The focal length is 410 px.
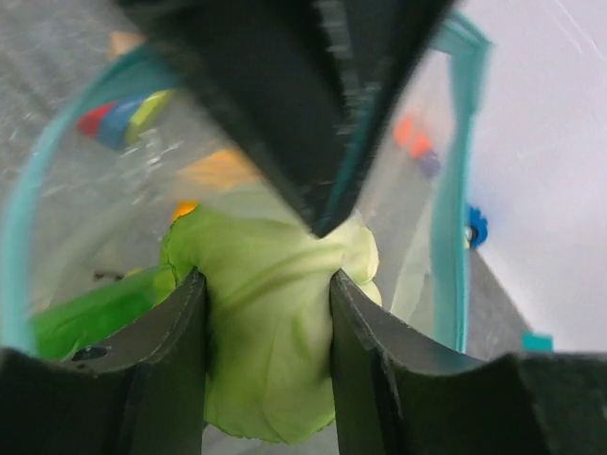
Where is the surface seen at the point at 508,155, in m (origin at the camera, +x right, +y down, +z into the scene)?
(0.272, -0.095, 0.563)

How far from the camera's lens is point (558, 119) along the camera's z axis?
51.2cm

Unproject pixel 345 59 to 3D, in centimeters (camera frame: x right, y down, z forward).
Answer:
(0.7, -3.0, 7.4)

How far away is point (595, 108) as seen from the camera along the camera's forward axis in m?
0.484

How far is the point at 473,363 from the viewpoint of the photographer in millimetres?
67

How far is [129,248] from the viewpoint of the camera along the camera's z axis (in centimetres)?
32.5

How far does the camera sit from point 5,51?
0.346 meters

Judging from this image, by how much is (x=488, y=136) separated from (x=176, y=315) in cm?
57.2

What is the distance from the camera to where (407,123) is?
61.0 cm

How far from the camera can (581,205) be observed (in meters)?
0.524

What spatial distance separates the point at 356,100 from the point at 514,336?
0.566 m

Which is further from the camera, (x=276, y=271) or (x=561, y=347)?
(x=561, y=347)

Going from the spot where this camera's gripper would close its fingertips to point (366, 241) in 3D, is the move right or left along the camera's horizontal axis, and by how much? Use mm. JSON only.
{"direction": "right", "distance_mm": 35}

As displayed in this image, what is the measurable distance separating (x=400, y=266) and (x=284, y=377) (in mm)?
392

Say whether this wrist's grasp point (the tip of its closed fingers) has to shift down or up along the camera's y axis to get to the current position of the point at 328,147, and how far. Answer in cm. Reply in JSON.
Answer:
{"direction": "up", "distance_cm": 3.5}

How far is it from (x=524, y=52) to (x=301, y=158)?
0.539m

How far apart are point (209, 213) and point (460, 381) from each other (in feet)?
0.363

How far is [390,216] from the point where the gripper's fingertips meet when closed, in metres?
0.399

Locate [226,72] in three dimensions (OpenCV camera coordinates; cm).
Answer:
(-1.2, -2.4, 6.2)

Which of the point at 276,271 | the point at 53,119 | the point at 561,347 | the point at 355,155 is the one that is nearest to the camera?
the point at 355,155

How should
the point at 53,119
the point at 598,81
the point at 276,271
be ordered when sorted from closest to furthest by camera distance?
1. the point at 276,271
2. the point at 53,119
3. the point at 598,81

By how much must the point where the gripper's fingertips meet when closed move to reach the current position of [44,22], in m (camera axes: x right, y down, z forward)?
(-0.241, -0.218, 0.232)

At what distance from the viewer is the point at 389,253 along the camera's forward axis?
0.498 m

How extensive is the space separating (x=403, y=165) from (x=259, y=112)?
550 millimetres

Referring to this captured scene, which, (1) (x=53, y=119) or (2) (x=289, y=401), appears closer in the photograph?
(2) (x=289, y=401)

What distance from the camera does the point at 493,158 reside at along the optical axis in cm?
57.7

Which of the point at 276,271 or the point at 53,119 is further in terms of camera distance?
the point at 53,119
